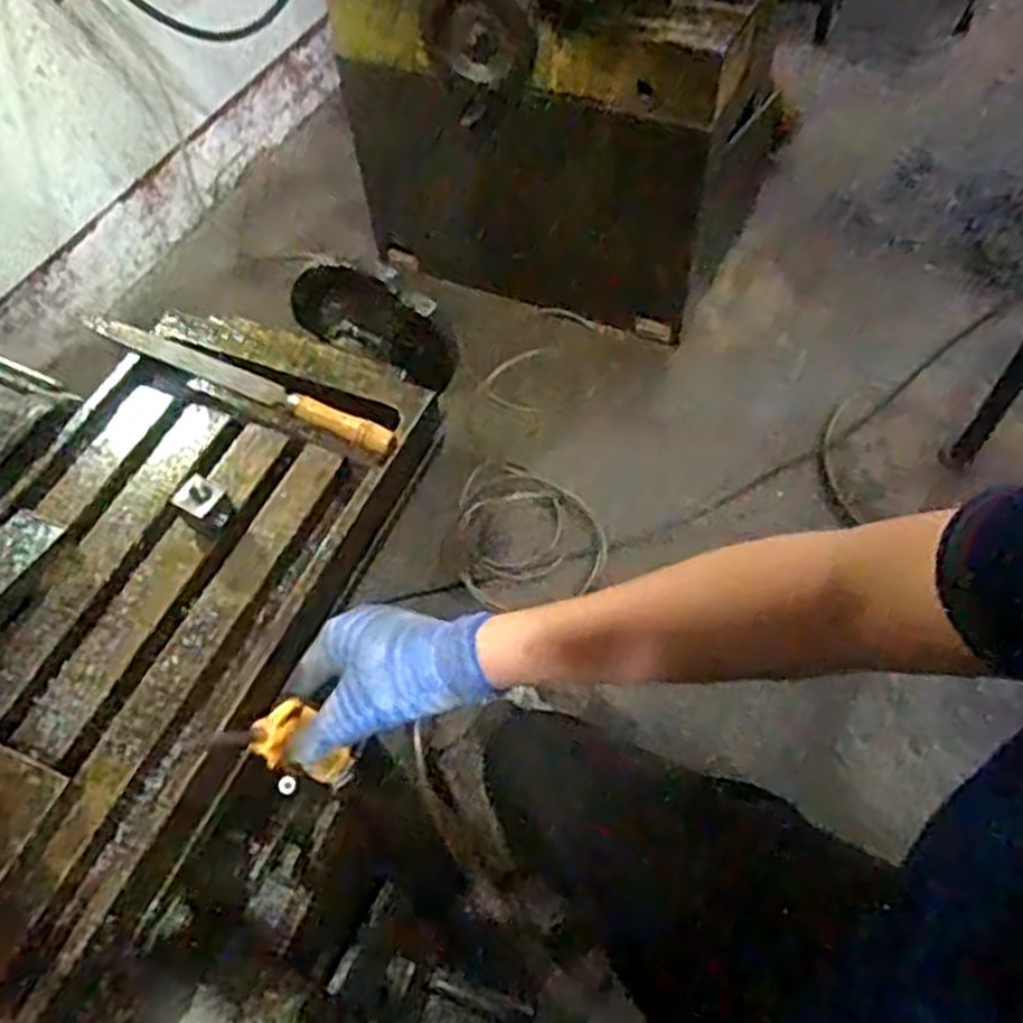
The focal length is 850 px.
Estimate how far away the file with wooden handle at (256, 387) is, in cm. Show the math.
Edge pixels: (84, 325), (392, 451)
Actual size ≈ 25.5 cm
Size in pixels = √((392 - 84)² + (451 - 325)²) = 333 px
Distance = focal length × actual size / size in pixels = 850 × 25.5 / 333 = 65.1 cm
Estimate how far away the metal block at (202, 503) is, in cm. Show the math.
Edge pixels: (182, 483), (226, 524)
Actual size ≈ 4.0 cm
Size in pixels = √((226 - 182)² + (524 - 483)²) = 60 px
Distance = focal length × actual size / size in pixels = 850 × 4.0 / 60 = 56.7 cm
